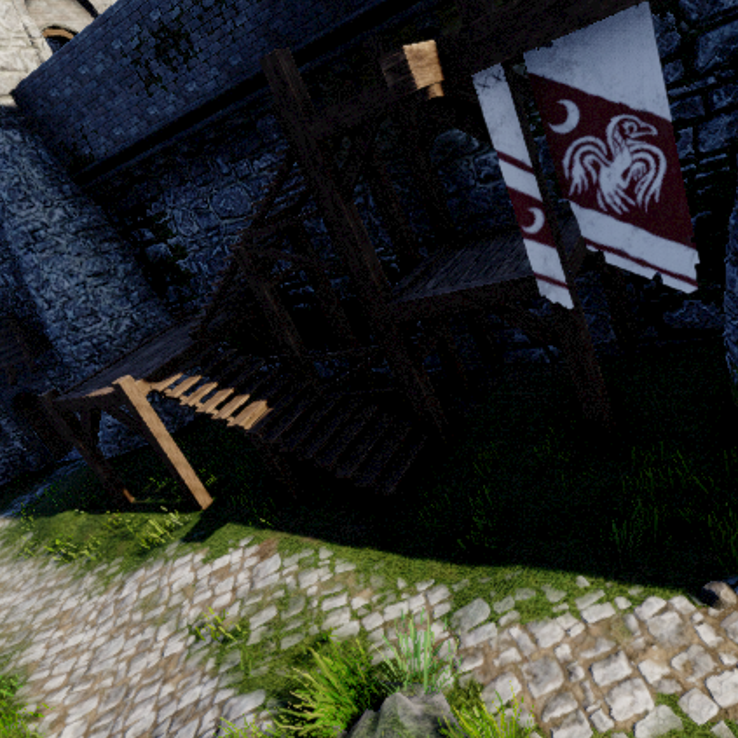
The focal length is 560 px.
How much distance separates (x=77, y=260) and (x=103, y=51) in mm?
5388

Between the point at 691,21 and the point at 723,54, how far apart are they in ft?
2.31

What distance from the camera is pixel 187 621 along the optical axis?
9183 millimetres

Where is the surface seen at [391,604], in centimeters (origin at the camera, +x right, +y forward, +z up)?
(35, 767, -315)

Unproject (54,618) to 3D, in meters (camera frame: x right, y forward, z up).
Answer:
(-5.80, 11.28, -4.64)

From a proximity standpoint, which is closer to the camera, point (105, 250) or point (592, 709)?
point (592, 709)

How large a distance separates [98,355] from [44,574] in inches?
231

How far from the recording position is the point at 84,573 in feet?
40.9

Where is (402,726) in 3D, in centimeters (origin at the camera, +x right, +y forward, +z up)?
(32, 502, -312)

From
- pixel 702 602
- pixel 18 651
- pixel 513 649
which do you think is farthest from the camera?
pixel 18 651

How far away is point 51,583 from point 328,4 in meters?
13.0

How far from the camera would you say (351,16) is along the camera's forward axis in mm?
9944

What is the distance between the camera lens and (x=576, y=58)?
4.76 m

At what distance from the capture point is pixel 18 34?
16.2m

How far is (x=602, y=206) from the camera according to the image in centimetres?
531

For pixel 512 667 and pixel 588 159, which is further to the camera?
pixel 512 667

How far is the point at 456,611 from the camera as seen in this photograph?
6970 mm

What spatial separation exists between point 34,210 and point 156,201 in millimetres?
2971

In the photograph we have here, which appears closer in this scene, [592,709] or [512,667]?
[592,709]

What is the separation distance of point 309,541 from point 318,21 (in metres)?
9.44

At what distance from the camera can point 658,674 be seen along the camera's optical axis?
204 inches

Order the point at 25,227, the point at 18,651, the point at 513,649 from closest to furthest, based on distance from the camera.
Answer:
the point at 513,649 → the point at 18,651 → the point at 25,227

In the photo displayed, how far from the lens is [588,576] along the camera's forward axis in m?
6.47
